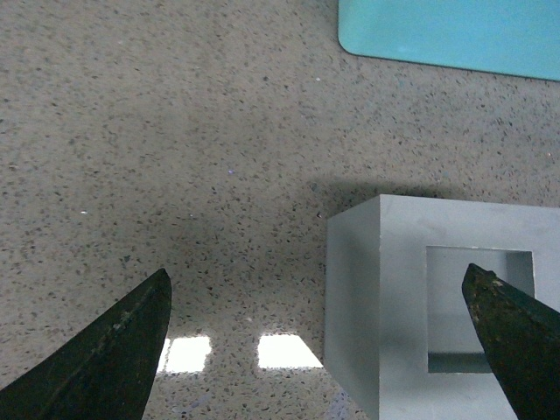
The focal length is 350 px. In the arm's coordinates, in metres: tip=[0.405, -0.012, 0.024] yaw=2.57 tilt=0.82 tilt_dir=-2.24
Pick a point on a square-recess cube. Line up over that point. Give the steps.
Square-recess cube: pixel (403, 350)
Spot straight below the gripper: (272, 299)
Gap right in the picture ~ 0.043 m
Gap up in the picture ~ -0.022 m
Picture right, in the arm's axes = (cos(yaw), sin(yaw)) = (cos(2.57), sin(2.57)) = (-0.841, 0.541)
Picture up, in the arm's axes = (-sin(yaw), cos(yaw)) = (-0.541, -0.841)
Move = gap right * picture right + gap up * picture up = 0.043 * (-0.841, 0.541) + (-0.022) * (-0.541, -0.841) = (-0.024, 0.042) m
Target = tip + move = (0.405, -0.012) + (-0.024, 0.042) = (0.381, 0.030) m
Length of the move = sqrt((-0.024)**2 + 0.042**2) = 0.048 m
Lined up before moving (within 0.02 m)? 0.048 >= 0.02, so no
